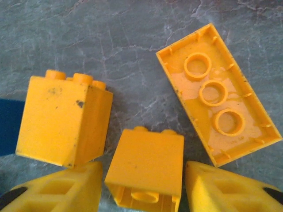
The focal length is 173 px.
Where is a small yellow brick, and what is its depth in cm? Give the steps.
Location: (146, 161)
Edge pixels: (110, 165), (182, 173)
Size in the image = √((182 − 110)² + (173 − 165)²) = 72 px
Actual size ≈ 3.1 cm
Depth = focal length × actual size ÷ size in the image = 173 × 3.1 ÷ 72 = 7.4 cm
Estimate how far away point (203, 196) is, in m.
0.07
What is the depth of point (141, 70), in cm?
10.5
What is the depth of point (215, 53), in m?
0.10
